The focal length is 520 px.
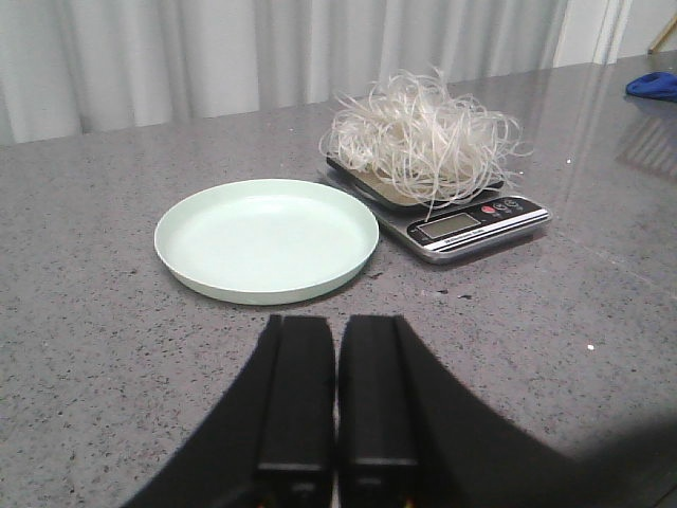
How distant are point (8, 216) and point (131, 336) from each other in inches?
9.04

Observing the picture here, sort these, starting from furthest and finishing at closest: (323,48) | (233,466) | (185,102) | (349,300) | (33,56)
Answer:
(323,48) > (185,102) > (33,56) > (349,300) > (233,466)

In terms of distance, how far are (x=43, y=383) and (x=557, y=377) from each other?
0.311 m

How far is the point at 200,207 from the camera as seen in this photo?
0.479m

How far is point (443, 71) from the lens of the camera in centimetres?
93.9

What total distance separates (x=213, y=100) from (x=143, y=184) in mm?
258

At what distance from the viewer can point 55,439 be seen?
10.90 inches

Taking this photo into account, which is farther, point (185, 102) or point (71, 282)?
point (185, 102)

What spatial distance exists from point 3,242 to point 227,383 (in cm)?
26.5

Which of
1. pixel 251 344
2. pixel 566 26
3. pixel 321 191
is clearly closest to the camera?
pixel 251 344

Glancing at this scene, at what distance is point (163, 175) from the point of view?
1.869 feet

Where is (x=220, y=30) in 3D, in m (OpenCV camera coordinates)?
(-0.165, -0.279, 0.726)

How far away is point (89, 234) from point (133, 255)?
5.9 cm

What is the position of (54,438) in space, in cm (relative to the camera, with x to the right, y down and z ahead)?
(-15.1, 11.0, 27.8)

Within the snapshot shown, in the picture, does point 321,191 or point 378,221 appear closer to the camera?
point 378,221

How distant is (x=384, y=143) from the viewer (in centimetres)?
47.7

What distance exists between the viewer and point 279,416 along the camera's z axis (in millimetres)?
79

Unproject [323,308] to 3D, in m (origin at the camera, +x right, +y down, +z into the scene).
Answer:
(-0.012, 0.057, 0.376)

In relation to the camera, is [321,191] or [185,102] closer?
[321,191]

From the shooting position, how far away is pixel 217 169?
0.589 metres

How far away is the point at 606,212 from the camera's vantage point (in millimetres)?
522

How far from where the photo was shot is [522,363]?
334mm

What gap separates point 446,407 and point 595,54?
122.3 centimetres
